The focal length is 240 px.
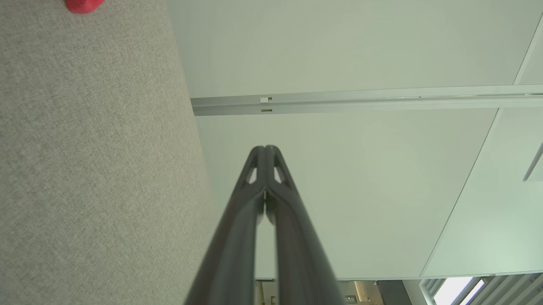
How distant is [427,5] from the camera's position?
553 mm

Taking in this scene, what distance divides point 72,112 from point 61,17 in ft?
0.215

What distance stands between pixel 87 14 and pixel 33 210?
146mm

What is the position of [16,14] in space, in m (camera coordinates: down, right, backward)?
(-0.079, -0.146, -0.115)

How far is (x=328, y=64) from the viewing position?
629mm

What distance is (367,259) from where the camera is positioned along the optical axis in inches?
41.78

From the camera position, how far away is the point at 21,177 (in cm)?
12.6

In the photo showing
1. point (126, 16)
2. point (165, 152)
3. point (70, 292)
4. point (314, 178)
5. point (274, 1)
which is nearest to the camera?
point (70, 292)

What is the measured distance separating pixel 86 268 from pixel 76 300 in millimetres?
22

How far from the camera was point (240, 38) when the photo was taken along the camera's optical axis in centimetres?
59.0

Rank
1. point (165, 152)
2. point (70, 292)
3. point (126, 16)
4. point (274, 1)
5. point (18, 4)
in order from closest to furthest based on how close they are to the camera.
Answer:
point (18, 4)
point (70, 292)
point (126, 16)
point (165, 152)
point (274, 1)

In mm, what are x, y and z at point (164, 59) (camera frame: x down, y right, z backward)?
(-117, -135, -285)

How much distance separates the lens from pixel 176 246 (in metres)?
0.316

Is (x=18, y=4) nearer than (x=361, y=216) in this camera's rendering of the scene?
Yes

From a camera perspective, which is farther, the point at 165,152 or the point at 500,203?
the point at 500,203

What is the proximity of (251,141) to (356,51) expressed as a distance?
39.0 centimetres

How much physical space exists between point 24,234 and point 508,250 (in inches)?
60.36

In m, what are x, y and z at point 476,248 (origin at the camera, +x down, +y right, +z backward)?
(0.402, 0.859, -1.026)

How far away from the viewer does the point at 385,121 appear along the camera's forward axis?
71.6 cm

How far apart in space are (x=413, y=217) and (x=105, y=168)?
3.361ft

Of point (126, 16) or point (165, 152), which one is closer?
point (126, 16)

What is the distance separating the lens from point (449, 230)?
3.167ft

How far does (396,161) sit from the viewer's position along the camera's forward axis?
79.1 cm
